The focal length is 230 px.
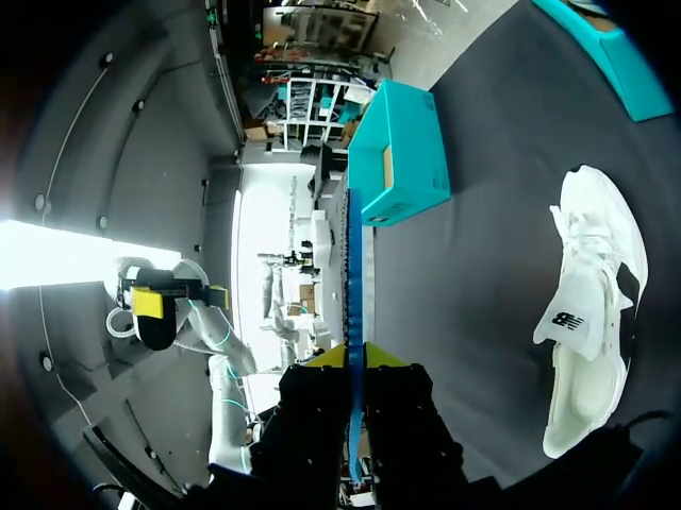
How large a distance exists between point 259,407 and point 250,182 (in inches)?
214.16

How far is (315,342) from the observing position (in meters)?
4.324

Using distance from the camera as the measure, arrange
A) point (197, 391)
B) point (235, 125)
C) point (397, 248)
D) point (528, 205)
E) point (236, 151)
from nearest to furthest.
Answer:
1. point (528, 205)
2. point (397, 248)
3. point (197, 391)
4. point (235, 125)
5. point (236, 151)

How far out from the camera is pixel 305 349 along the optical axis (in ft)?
14.697

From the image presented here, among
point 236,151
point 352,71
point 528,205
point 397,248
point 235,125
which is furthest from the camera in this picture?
point 236,151

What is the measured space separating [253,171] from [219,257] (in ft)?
6.976

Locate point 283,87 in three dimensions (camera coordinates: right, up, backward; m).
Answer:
(-1.075, 2.541, -2.406)

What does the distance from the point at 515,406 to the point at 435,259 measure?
0.359 m

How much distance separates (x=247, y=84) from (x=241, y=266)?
3.654 metres

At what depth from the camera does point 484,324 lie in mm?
335

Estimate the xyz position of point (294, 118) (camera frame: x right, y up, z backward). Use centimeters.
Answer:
(-112.1, 254.9, -328.4)

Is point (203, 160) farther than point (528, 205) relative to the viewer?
Yes

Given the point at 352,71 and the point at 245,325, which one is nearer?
the point at 352,71

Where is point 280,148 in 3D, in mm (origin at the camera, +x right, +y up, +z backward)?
(-1760, 2600, -4451)

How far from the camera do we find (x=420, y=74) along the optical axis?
166.1cm

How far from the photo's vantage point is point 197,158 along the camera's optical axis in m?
3.467

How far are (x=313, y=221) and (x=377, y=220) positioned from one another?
1922 mm

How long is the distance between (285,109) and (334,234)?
9.160ft

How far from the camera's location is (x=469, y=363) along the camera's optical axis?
0.359 metres

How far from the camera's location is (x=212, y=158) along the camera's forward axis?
418.6cm

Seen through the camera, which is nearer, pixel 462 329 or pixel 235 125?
pixel 462 329

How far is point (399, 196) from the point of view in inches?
17.17

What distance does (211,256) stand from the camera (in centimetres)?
421.4
